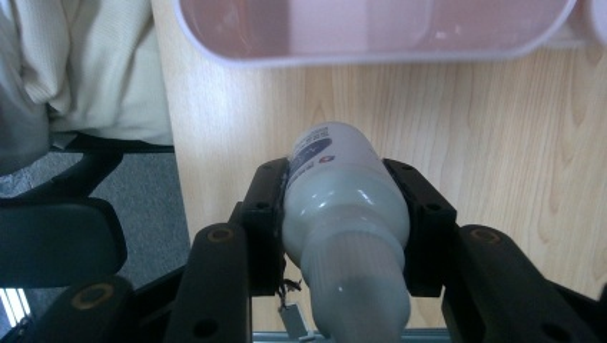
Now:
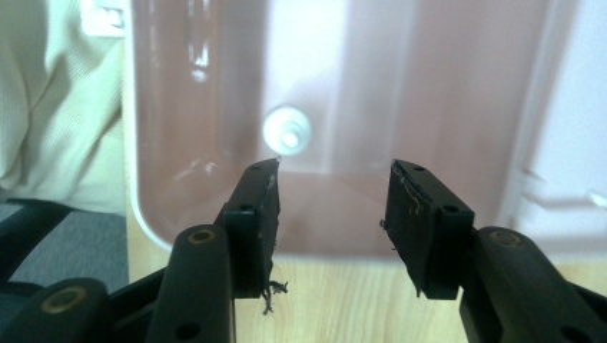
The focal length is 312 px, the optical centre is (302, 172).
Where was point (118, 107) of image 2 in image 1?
[147, 18]
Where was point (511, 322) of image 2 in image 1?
on the gripper
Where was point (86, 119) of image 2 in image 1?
[120, 33]
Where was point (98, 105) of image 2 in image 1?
[128, 16]
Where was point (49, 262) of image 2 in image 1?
hidden
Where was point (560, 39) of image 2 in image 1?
out of view
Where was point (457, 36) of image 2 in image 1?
out of view
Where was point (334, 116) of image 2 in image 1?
out of view
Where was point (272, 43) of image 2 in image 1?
out of view
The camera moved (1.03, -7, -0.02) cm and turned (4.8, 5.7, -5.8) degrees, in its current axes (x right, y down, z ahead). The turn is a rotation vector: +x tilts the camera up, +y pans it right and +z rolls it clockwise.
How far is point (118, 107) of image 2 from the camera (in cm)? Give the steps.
Match in image 1: (147, 18)
Lens distortion: small
Without the rotation = (147, 18) rotated by (-4.8, -5.7, 5.8) degrees = (129, 26)
Shift in y = 26 - 107 = -81 px
Pixels from centre = 26 - 172 = -146 px
Depth = (focal length * move down - pixels from centre * move ahead) / shift = (312 * (-7) - (-146) * (-0.02)) / (-81) = (-2184 - 2.92) / (-81) = -2186.92 / (-81) = 27.0 cm
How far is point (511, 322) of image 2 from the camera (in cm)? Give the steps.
Match in image 1: it moves with the camera, so can't triangulate
Estimated depth: about 5.4 cm
